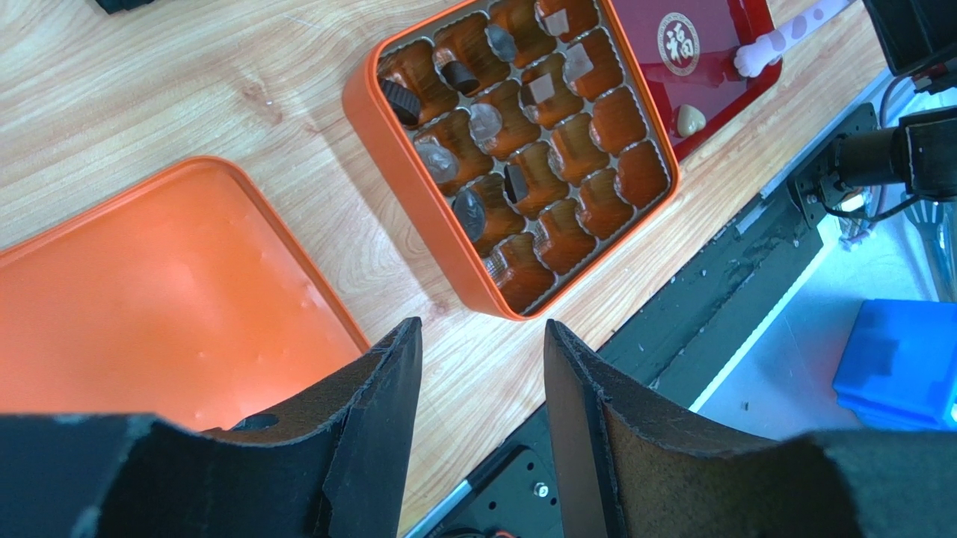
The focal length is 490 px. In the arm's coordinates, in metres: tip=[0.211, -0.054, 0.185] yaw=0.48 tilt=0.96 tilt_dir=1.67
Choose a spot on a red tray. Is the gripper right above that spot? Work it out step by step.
Red tray: at (699, 81)
Spot straight below the gripper: (351, 299)
Error right in the image: about 0.320 m
Error up in the image: about 0.201 m
Image right, in the arm's axes = (cos(yaw), sin(yaw)) = (cos(0.48), sin(0.48)) = (0.887, 0.462)
Image up, in the arm's axes = (-sin(yaw), cos(yaw)) = (-0.462, 0.887)
Move = error right * image right + error up * image up = 0.320 * (0.887, 0.462) + 0.201 * (-0.462, 0.887) = (0.191, 0.326) m
Goal = tip + move = (0.211, -0.054) + (0.191, 0.326) = (0.402, 0.272) m
Length of the move = sqrt(0.191^2 + 0.326^2) = 0.378 m
Lined up (within 0.02 m)? 0.378 >= 0.02, so no
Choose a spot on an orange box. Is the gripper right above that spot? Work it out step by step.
Orange box: at (579, 140)
Spot straight below the gripper: (351, 299)
Error right in the image: about 0.154 m
Error up in the image: about 0.115 m
Image right, in the arm's axes = (cos(yaw), sin(yaw)) = (cos(0.48), sin(0.48)) = (0.887, 0.462)
Image up, in the arm's axes = (-sin(yaw), cos(yaw)) = (-0.462, 0.887)
Move = error right * image right + error up * image up = 0.154 * (0.887, 0.462) + 0.115 * (-0.462, 0.887) = (0.083, 0.173) m
Goal = tip + move = (0.211, -0.054) + (0.083, 0.173) = (0.294, 0.119) m
Length of the move = sqrt(0.083^2 + 0.173^2) = 0.192 m
Lined up (within 0.02 m)? 0.192 >= 0.02, so no
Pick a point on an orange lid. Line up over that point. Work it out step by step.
Orange lid: at (174, 316)
Spot straight below the gripper: (351, 299)
Error right in the image: about -0.096 m
Error up in the image: about -0.007 m
Image right, in the arm's axes = (cos(yaw), sin(yaw)) = (cos(0.48), sin(0.48)) = (0.887, 0.462)
Image up, in the arm's axes = (-sin(yaw), cos(yaw)) = (-0.462, 0.887)
Move = error right * image right + error up * image up = -0.096 * (0.887, 0.462) + (-0.007) * (-0.462, 0.887) = (-0.082, -0.051) m
Goal = tip + move = (0.211, -0.054) + (-0.082, -0.051) = (0.129, -0.105) m
Length of the move = sqrt((-0.082)^2 + (-0.051)^2) = 0.097 m
Already lined up (within 0.02 m)? 0.097 >= 0.02, so no
